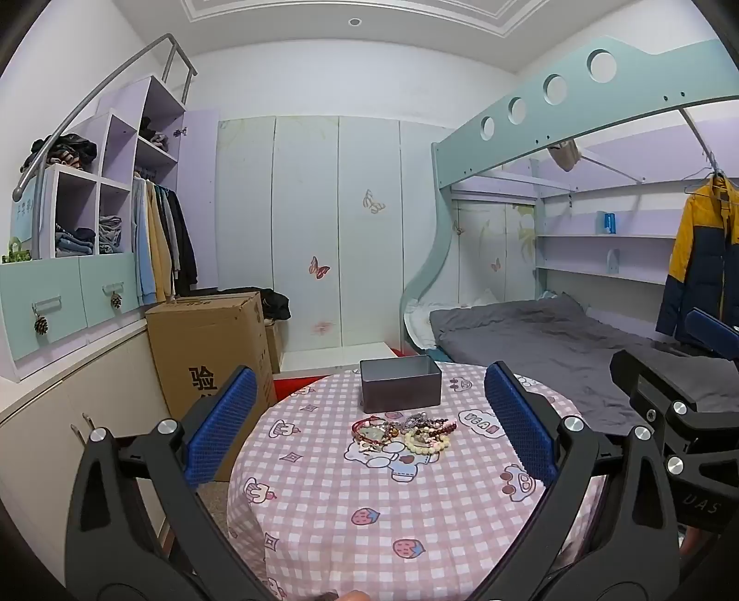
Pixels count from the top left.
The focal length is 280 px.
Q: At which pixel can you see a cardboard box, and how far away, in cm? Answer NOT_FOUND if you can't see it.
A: 213,342, 89 cm
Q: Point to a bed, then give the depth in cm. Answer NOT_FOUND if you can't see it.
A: 554,338, 119 cm
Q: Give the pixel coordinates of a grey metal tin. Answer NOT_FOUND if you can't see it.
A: 400,385
